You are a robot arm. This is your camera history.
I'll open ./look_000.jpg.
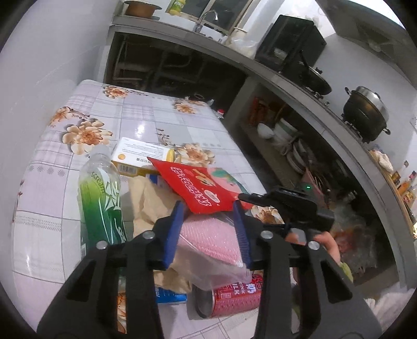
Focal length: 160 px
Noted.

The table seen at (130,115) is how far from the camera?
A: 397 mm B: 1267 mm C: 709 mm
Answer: A: 397 mm
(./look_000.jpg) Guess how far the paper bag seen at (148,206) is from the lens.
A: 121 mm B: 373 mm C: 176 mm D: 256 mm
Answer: C: 176 mm
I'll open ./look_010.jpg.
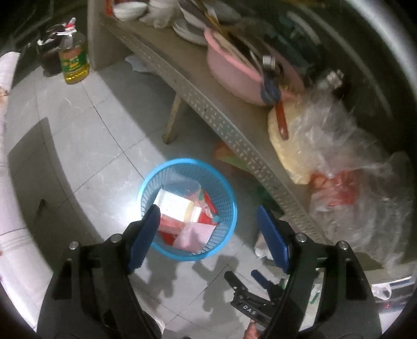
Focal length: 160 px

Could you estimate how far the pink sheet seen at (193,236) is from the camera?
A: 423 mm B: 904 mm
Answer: A: 423 mm
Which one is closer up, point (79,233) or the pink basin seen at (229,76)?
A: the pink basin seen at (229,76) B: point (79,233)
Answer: A: the pink basin seen at (229,76)
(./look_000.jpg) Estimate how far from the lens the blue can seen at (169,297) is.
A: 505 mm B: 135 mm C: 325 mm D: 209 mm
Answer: B: 135 mm
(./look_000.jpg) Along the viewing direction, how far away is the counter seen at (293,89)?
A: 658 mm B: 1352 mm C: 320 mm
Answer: A: 658 mm
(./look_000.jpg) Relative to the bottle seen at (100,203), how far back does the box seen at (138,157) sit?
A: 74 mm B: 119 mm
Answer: B: 119 mm
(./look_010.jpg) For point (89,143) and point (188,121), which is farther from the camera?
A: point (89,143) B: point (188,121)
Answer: B: point (188,121)
